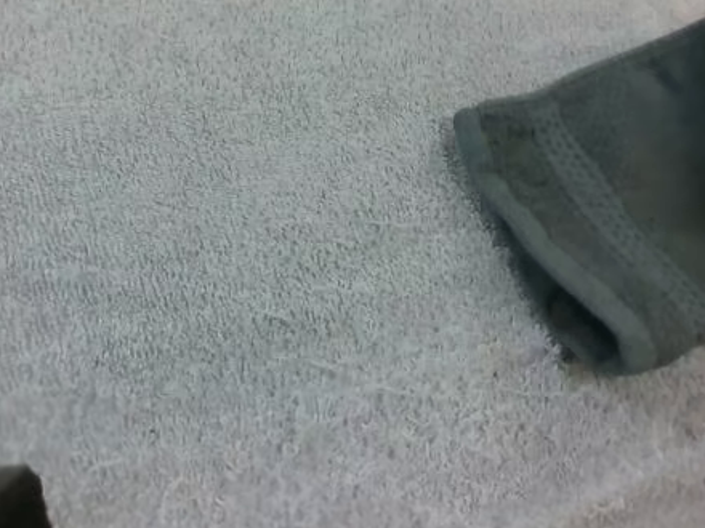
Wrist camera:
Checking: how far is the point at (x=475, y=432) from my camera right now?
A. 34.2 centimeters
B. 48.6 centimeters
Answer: A
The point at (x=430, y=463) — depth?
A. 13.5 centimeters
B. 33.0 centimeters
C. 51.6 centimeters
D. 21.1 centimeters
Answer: B
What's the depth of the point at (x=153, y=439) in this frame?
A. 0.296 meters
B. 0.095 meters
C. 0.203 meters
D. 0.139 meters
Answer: A
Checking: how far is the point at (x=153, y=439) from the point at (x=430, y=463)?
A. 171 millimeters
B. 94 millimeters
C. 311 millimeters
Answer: B
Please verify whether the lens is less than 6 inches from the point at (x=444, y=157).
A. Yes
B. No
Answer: B
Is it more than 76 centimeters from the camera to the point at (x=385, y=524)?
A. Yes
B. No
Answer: B
